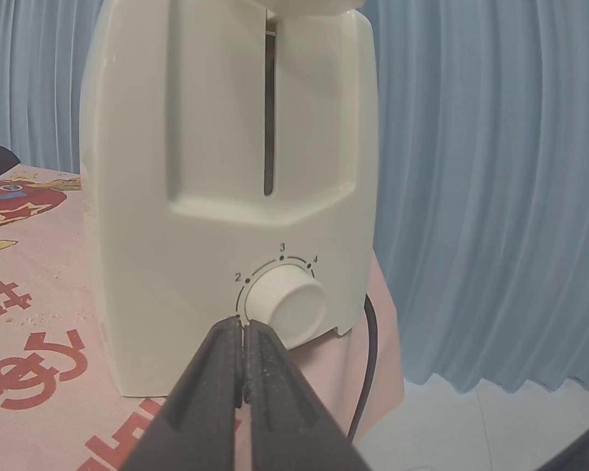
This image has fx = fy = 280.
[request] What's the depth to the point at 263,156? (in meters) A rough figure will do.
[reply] Close to 0.09 m.
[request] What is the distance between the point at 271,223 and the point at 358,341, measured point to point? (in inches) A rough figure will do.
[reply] Around 5 in, point to point.
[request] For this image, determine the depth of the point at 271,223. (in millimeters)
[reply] It's 98 mm away.
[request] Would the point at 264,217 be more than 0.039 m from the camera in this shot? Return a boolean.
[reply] true
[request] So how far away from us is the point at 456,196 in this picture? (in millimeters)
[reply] The camera is 763 mm from the point at 456,196.
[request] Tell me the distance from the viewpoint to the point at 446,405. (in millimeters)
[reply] It's 947 mm away.
